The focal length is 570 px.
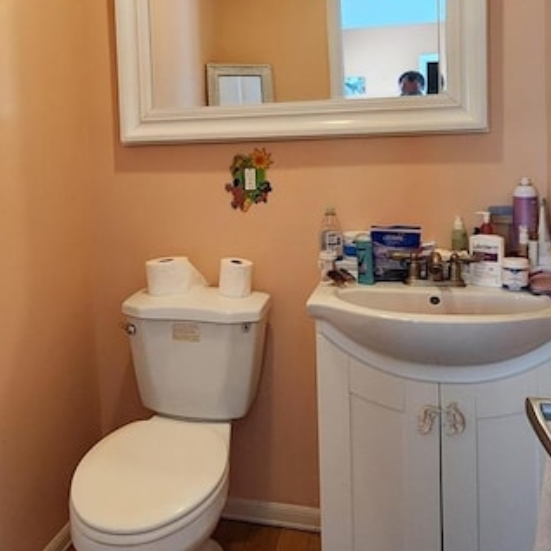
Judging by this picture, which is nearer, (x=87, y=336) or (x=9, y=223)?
(x=9, y=223)

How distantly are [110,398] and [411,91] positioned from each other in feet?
4.64

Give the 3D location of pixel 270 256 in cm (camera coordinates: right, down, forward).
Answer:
(-2, -7, 182)

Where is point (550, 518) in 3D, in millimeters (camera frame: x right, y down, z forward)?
(389, 339, 954)

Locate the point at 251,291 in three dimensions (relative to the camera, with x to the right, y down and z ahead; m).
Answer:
(-0.08, 0.04, 1.82)

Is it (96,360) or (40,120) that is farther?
(96,360)

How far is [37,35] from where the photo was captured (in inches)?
59.9

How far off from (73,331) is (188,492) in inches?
28.1

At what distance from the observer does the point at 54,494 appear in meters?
1.81

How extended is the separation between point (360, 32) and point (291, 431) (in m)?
1.26

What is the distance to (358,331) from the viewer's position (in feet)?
4.63

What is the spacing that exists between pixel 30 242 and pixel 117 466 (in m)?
0.64

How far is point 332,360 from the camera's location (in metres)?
1.48

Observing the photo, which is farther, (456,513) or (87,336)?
(87,336)

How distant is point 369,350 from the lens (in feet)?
4.77

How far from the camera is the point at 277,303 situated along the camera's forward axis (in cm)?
185

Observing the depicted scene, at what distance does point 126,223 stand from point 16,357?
551mm

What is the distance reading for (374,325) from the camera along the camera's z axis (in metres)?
1.38

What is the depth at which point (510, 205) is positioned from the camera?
1630mm

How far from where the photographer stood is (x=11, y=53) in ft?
4.66

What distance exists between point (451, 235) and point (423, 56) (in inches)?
20.1
